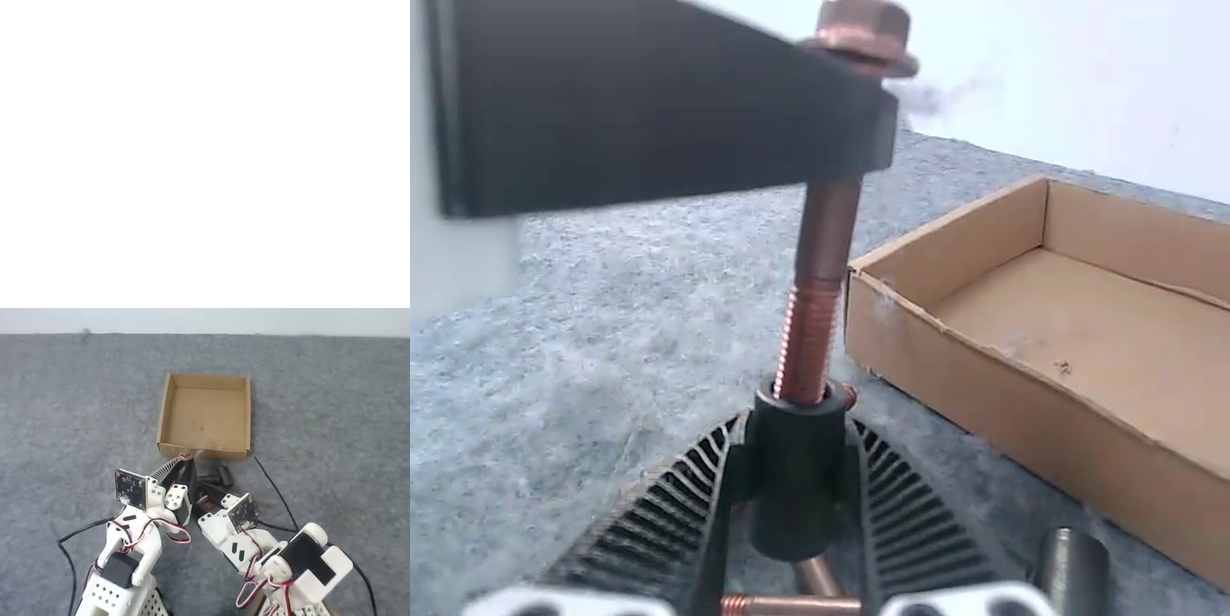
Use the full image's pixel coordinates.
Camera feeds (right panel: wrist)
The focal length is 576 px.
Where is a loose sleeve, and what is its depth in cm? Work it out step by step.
Location: (1070, 565)
Edge pixels: (1042, 572), (1108, 572)
Apparent size = 1108 - 1042 = 66 px
Real size ≈ 1.8 cm
Depth = focal length * real size / apparent size = 576 * 1.8 / 66 = 15.7 cm
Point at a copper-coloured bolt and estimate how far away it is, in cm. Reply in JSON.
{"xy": [817, 270], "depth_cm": 10.6}
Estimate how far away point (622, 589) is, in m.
0.074
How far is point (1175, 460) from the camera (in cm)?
15.5
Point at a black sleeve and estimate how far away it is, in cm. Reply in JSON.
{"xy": [795, 481], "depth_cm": 11.2}
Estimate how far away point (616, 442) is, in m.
0.214
